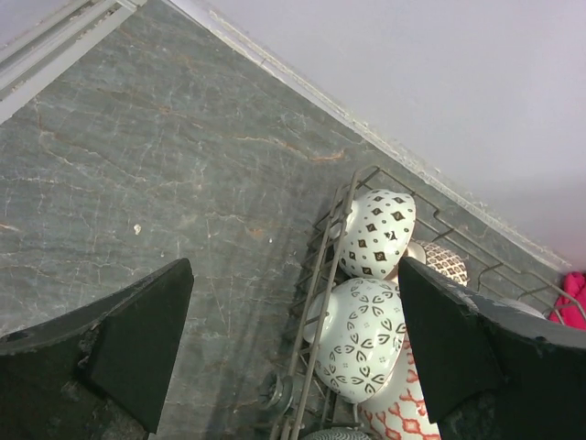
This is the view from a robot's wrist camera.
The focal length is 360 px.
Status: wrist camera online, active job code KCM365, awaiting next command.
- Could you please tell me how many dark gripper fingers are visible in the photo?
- Two fingers
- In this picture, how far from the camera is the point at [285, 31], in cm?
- 51.2 centimeters.
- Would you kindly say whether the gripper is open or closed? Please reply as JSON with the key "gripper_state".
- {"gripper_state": "open"}
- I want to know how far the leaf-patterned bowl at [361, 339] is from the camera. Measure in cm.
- 28.5 centimeters.
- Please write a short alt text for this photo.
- Patterned dishes sit in a wire rack on a grey, veined surface beside a pale wall.
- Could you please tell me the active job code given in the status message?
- The active job code is KCM365.
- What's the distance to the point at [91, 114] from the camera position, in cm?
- 37.1 centimeters.
